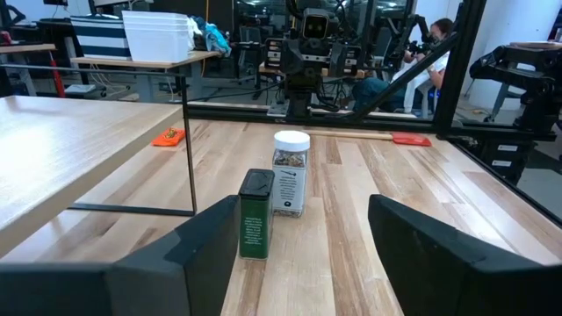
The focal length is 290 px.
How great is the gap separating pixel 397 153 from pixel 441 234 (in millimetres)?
596

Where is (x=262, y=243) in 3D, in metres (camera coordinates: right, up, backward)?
(-0.021, -0.087, -0.298)

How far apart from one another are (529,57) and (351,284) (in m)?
0.843

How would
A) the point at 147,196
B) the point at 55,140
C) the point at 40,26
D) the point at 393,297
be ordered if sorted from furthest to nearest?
the point at 40,26 > the point at 147,196 > the point at 393,297 > the point at 55,140

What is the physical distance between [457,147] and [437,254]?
0.749 metres

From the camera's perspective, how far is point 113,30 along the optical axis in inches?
81.61

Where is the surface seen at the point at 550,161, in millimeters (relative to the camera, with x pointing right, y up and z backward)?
(2238, -6, -2357)

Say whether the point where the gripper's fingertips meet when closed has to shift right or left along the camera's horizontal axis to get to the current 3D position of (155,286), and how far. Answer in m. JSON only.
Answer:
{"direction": "left", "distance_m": 0.032}

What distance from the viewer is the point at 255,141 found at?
0.636 m

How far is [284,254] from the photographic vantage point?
0.305 m

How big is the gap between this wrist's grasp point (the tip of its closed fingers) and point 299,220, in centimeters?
26.1

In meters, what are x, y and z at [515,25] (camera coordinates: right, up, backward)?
(2.751, 1.588, -3.323)

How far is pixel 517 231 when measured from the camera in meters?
0.398

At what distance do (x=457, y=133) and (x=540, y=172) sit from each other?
83.85 inches

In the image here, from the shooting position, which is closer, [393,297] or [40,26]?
[393,297]

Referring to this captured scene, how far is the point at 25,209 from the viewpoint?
13.3cm

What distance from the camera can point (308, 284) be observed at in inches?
10.53

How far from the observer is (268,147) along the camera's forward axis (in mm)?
608

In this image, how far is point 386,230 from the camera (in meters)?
0.092

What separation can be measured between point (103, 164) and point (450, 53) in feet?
2.498

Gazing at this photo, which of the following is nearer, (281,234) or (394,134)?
(281,234)

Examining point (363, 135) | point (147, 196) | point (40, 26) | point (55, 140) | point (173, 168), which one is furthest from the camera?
point (40, 26)

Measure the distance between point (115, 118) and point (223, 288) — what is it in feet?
0.795

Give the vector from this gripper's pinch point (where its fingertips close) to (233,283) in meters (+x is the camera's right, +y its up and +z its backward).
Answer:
(-0.056, -0.095, -0.154)

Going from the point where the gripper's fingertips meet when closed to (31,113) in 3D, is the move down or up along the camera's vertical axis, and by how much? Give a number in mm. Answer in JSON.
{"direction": "up", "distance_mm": 66}

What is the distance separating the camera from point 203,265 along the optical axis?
0.225 feet

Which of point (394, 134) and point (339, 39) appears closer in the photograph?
point (339, 39)
